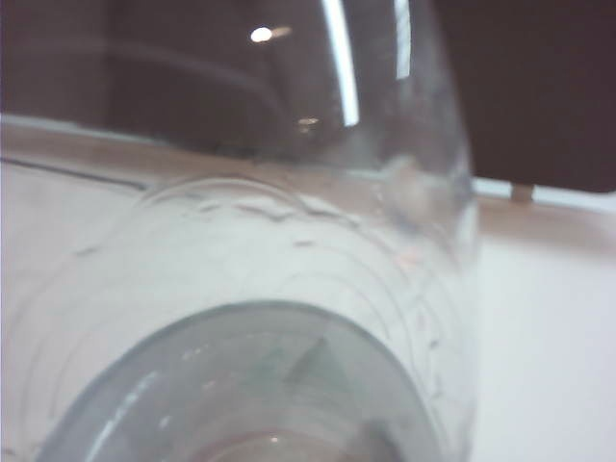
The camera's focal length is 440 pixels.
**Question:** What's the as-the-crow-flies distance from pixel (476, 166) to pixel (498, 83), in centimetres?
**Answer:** Close to 8.7 centimetres.

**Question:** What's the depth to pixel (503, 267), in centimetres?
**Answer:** That's 34.9 centimetres.

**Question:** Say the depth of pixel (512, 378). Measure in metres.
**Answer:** Looks like 0.247 metres.

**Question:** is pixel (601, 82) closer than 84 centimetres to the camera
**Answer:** Yes.

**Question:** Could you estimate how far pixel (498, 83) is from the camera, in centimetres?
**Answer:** I'd estimate 42.1 centimetres.

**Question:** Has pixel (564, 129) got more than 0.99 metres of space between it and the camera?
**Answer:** No.

